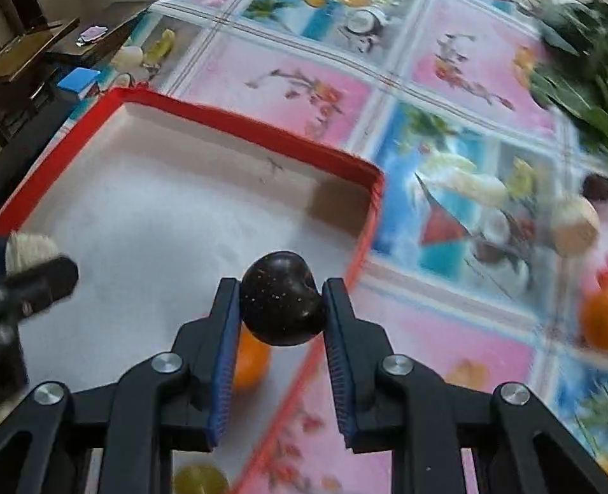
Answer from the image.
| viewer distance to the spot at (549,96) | 25.7 centimeters |
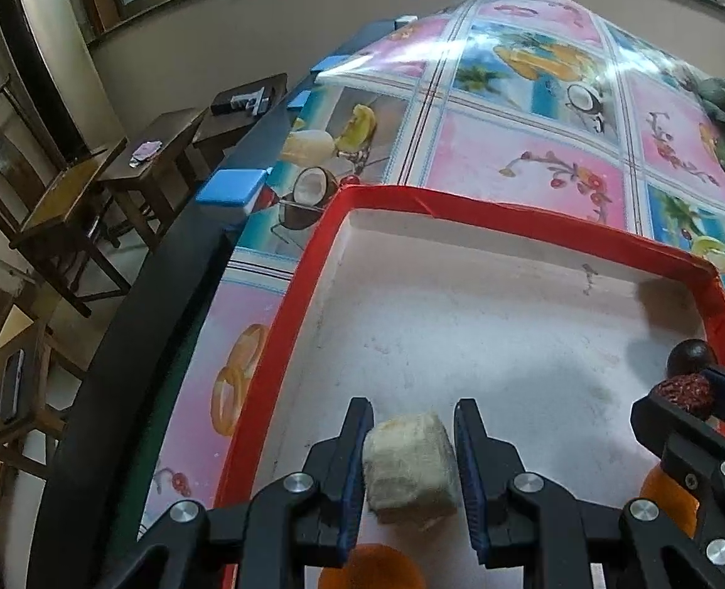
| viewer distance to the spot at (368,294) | 17.0 centimeters |
